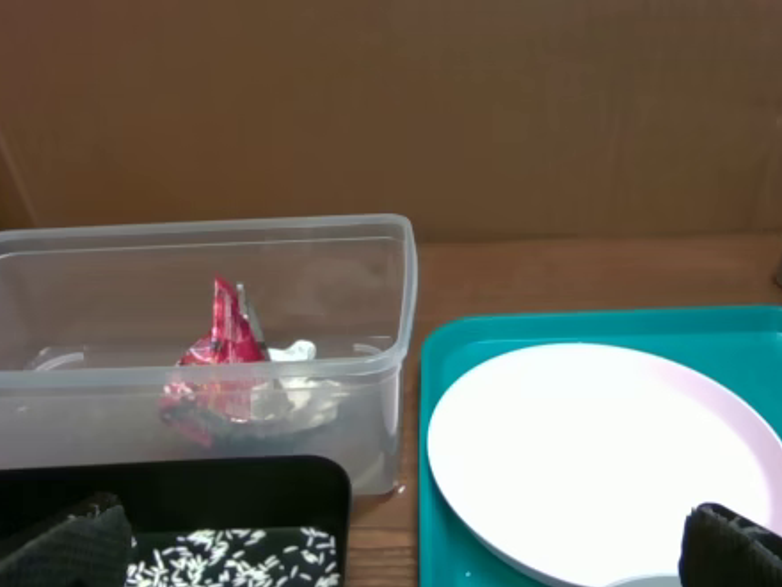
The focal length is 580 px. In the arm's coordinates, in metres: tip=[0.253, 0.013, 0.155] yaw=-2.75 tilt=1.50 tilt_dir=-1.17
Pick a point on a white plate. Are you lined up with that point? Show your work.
White plate: at (590, 436)
Going straight down, the gripper lands: below the picture
Offset right in the picture ~ 0.101 m
Offset up in the picture ~ 0.195 m
Picture right, in the arm's axes = (cos(yaw), sin(yaw)) = (cos(-2.75), sin(-2.75)) = (-0.924, -0.382)
Picture up, in the arm's axes = (-sin(yaw), cos(yaw)) = (0.382, -0.924)
Move = offset right * picture right + offset up * picture up = 0.101 * (-0.924, -0.382) + 0.195 * (0.382, -0.924) = (-0.019, -0.219) m
New position = tip + move = (0.253, 0.013) + (-0.019, -0.219) = (0.234, -0.206) m
Distance to move = sqrt((-0.019)**2 + (-0.219)**2) = 0.220 m
Lined up (within 0.02 m)? 0.220 >= 0.02, so no
